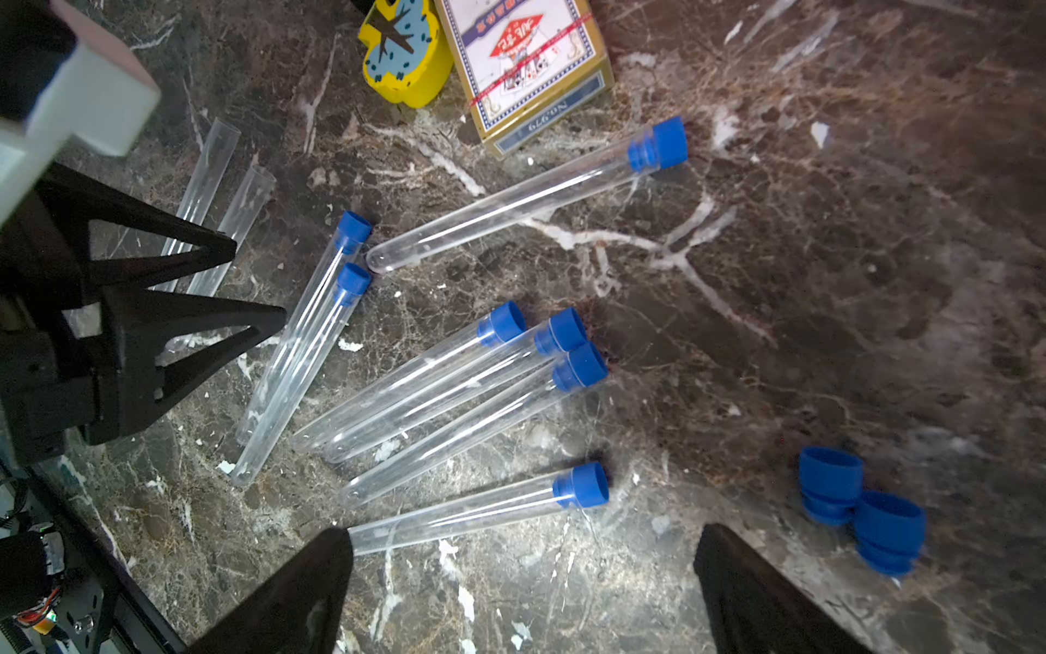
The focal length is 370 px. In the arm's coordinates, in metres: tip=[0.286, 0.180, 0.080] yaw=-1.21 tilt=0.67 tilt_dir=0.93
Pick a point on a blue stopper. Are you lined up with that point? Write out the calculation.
Blue stopper: pixel (579, 489)
Where the gripper would land if it went straight down: (575, 486)
Offset right in the picture ≈ 0.002 m
Offset up in the picture ≈ -0.001 m
Picture right, in the arm's axes = (cos(yaw), sin(yaw)) = (cos(-1.21), sin(-1.21)) = (0.353, -0.936)
Picture up, in the arm's axes = (-sin(yaw), cos(yaw)) = (0.936, 0.353)
Move = offset right * picture right + offset up * picture up = 0.002 * (0.353, -0.936) + (-0.001) * (0.936, 0.353) = (0.000, -0.002) m
New position = tip + move = (0.286, 0.180) + (0.000, -0.002) = (0.286, 0.178) m
Distance to move = sqrt(0.000^2 + (-0.002)^2) = 0.002 m
Lined up (within 0.02 m)? 0.002 < 0.02, so yes
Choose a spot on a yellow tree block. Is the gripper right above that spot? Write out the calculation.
Yellow tree block: pixel (408, 62)
Where the gripper would land if it went straight down: (575, 486)
Offset right in the picture ≈ -0.082 m
Offset up in the picture ≈ 0.186 m
Picture right, in the arm's axes = (cos(yaw), sin(yaw)) = (cos(-1.21), sin(-1.21)) = (0.353, -0.936)
Picture up, in the arm's axes = (-sin(yaw), cos(yaw)) = (0.936, 0.353)
Move = offset right * picture right + offset up * picture up = -0.082 * (0.353, -0.936) + 0.186 * (0.936, 0.353) = (0.145, 0.142) m
New position = tip + move = (0.286, 0.180) + (0.145, 0.142) = (0.431, 0.322) m
Distance to move = sqrt(0.145^2 + 0.142^2) = 0.203 m
Lined up (within 0.02 m)? 0.203 >= 0.02, so no
